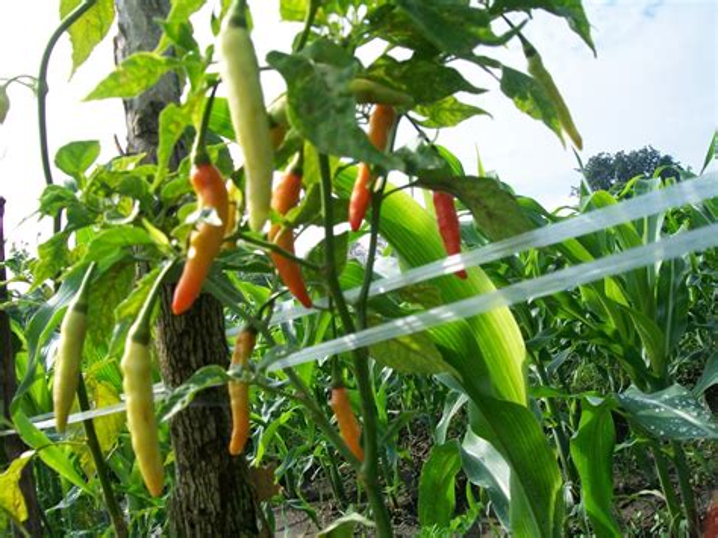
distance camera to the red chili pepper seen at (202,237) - 66.2 cm.
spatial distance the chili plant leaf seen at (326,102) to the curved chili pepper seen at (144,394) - 17.6 cm.
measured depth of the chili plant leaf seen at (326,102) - 62.8 cm.
